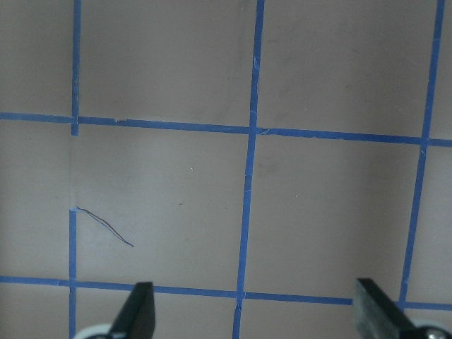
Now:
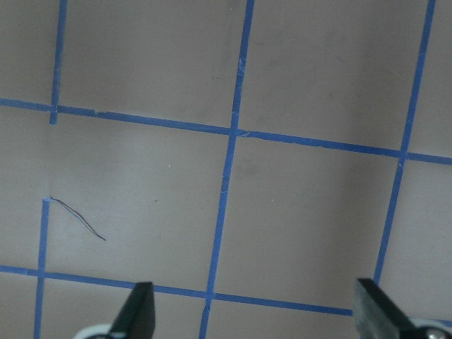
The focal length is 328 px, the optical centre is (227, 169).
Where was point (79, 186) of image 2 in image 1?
[104, 195]
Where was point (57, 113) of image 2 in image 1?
[78, 124]
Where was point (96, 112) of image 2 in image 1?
[116, 121]
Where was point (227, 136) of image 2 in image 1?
[247, 135]
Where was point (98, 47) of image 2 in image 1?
[114, 57]
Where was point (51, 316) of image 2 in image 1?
[84, 324]
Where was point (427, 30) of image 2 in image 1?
[440, 14]
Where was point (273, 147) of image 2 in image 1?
[293, 142]
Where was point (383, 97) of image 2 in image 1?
[400, 84]
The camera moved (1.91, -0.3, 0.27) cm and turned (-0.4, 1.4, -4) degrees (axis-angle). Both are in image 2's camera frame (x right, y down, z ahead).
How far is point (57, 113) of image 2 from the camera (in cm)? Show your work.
Same point in image 1: (78, 124)
Lens distortion: small
Corrected for the turn = (78, 124) rotated by (0.4, -1.4, 4) degrees = (72, 110)
Disparity in x = 72 − 57 = 15 px
Pixels from centre = 72 − 227 = -155 px
Depth = (focal length × move right − pixels from centre × move ahead) / disparity = (328 × 1.91 − (-155) × 0.27) / 15 = (626.48 − (-41.85)) / 15 = 668.33 / 15 = 44.6 cm
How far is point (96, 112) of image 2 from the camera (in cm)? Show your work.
Same point in image 1: (116, 121)
Lens distortion: small
Corrected for the turn = (116, 121) rotated by (0.4, -1.4, 4) degrees = (111, 110)
Disparity in x = 111 − 96 = 15 px
Pixels from centre = 111 − 227 = -116 px
Depth = (focal length × move right − pixels from centre × move ahead) / disparity = (328 × 1.91 − (-116) × 0.27) / 15 = (626.48 − (-31.32)) / 15 = 657.8 / 15 = 43.9 cm
